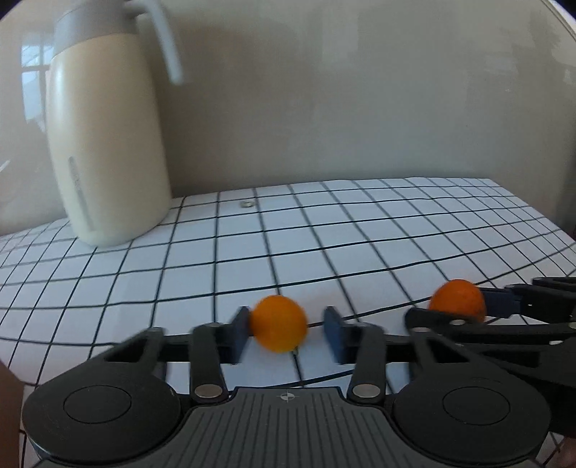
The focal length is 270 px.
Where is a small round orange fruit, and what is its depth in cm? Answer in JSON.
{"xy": [279, 325], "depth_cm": 13.2}
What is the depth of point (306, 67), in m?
0.29
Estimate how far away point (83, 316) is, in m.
0.17
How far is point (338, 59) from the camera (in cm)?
29.0
